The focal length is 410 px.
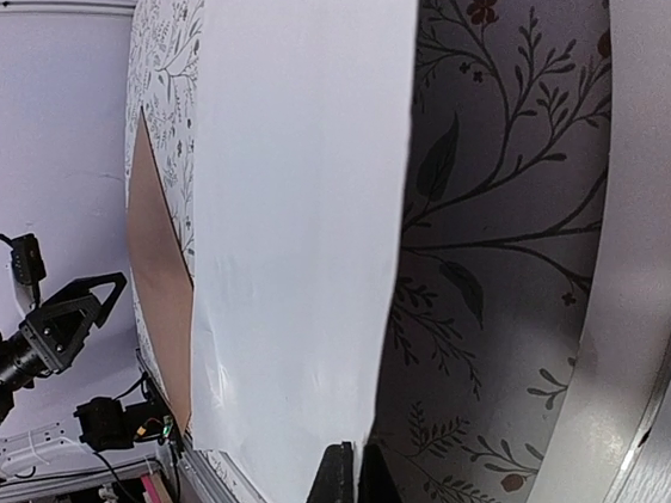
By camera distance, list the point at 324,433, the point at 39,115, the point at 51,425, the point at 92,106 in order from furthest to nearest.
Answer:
the point at 92,106
the point at 39,115
the point at 51,425
the point at 324,433

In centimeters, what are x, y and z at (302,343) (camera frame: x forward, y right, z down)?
(22.0, -1.8, 5.1)

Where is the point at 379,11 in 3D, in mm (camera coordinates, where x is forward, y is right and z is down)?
(148, 17, -99)

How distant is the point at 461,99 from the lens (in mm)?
130

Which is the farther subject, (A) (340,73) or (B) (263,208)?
(B) (263,208)

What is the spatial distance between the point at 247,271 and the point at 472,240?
0.567ft

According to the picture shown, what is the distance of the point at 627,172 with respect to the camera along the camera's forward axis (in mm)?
89

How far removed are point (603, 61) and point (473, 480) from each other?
0.156 metres

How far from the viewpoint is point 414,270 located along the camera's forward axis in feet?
0.512

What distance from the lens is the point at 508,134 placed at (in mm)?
118

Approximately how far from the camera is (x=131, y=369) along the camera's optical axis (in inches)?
31.65

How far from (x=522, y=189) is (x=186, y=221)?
337 millimetres

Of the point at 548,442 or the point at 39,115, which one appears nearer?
the point at 548,442

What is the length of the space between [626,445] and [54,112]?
89.5 cm

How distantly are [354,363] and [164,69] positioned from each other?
43.2cm

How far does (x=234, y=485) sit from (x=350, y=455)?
0.388 m

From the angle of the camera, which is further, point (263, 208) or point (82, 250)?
point (82, 250)

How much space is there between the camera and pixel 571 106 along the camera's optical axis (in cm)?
9.9

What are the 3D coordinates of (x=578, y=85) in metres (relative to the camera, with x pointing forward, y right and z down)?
(0.096, 0.070, -0.048)

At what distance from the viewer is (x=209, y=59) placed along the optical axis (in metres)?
0.302

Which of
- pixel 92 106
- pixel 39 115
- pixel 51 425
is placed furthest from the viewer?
pixel 92 106

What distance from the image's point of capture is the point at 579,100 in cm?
9.7

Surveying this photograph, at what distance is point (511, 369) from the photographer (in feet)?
0.409
